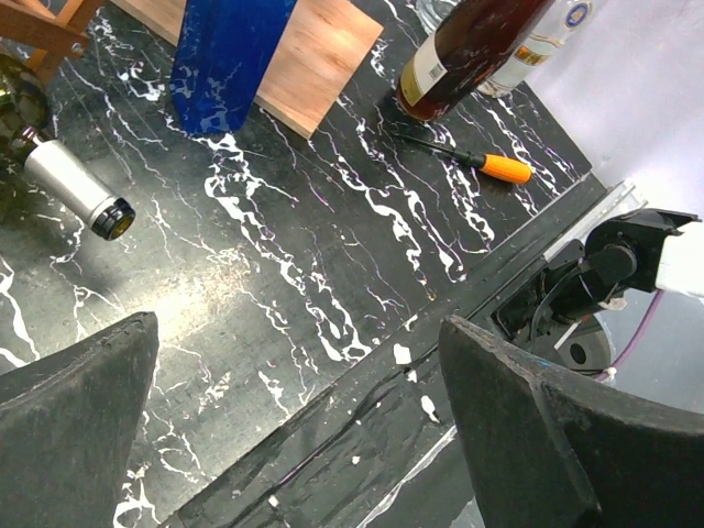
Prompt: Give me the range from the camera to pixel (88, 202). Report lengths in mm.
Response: 282mm

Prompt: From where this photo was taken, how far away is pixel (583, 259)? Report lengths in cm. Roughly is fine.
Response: 50cm

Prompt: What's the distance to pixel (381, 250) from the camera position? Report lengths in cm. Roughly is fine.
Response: 49cm

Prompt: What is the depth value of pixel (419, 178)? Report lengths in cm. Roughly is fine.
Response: 56cm

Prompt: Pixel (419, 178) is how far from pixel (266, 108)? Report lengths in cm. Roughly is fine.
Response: 19cm

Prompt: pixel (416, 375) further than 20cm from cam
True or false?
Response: true

